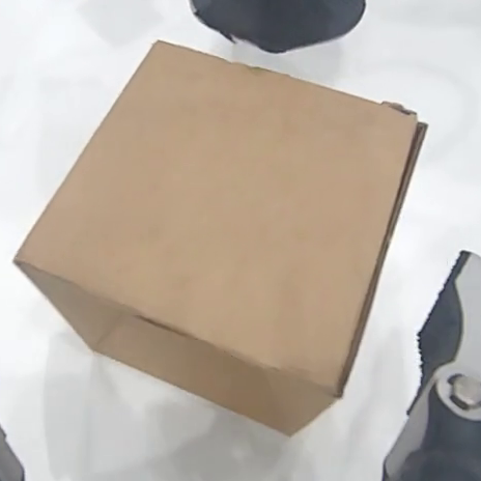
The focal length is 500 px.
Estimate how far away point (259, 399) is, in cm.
13.6
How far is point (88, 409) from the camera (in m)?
0.178
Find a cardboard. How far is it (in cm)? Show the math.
Pixel: (210, 245)
Endpoints: (80, 157), (375, 284)
Apparent span = √((375 - 80)² + (284 - 157)²) = 321 px
Physical span ≈ 7.9 cm
Depth = focal length × physical span / apparent span = 500 × 7.9 / 321 = 12.3 cm
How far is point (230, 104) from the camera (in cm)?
13.5
